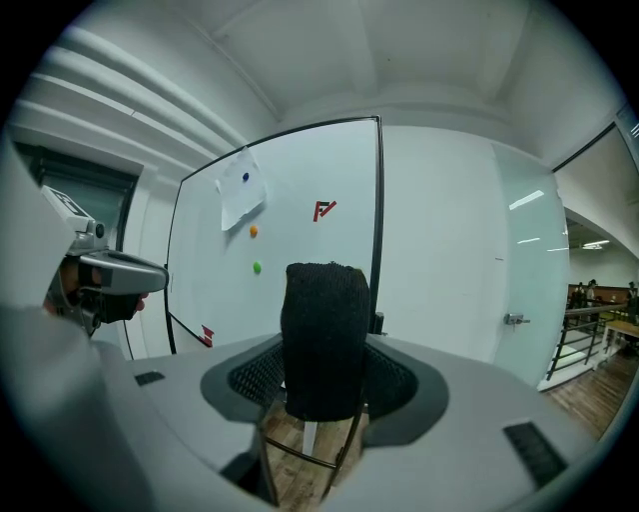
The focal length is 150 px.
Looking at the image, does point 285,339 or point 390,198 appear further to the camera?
point 390,198

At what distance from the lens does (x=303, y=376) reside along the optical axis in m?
0.086

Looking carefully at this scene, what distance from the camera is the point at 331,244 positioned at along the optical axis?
0.373 metres

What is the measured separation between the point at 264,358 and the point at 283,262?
0.355 meters

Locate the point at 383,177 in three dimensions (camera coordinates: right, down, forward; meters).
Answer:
(0.157, -0.203, 0.339)

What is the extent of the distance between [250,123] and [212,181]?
1406 mm

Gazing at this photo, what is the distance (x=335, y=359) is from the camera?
0.268 ft

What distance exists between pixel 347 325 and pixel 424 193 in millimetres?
1227

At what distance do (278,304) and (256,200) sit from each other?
1.101 ft

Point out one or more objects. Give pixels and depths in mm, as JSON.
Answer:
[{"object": "black felt eraser", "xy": [322, 339], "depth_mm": 84}]

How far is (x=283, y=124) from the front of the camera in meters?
1.592

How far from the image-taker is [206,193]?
592 mm

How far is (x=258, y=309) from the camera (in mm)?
437

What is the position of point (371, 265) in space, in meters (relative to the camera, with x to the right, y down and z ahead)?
(0.116, 0.018, 0.338)

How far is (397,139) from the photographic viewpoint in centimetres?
102.8

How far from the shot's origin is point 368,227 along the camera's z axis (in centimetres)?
34.5

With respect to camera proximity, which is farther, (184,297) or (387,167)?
(387,167)

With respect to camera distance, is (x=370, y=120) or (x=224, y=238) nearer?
(x=370, y=120)
